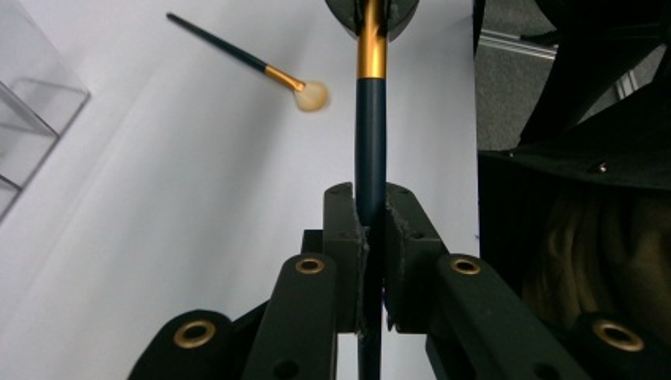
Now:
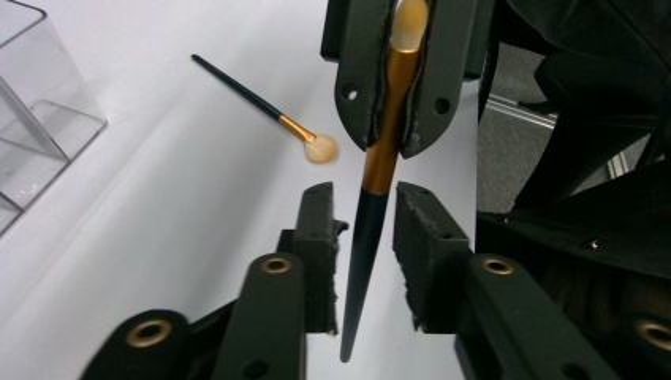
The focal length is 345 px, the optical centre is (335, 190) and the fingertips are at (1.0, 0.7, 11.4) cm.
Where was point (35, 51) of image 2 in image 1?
[5, 29]
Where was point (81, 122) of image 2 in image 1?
[64, 96]
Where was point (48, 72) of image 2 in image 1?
[21, 48]
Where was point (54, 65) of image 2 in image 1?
[26, 41]
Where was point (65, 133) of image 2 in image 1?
[50, 109]
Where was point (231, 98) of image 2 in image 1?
[214, 55]
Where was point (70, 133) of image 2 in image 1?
[55, 108]
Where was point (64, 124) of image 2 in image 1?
[47, 100]
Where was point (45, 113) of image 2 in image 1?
[26, 91]
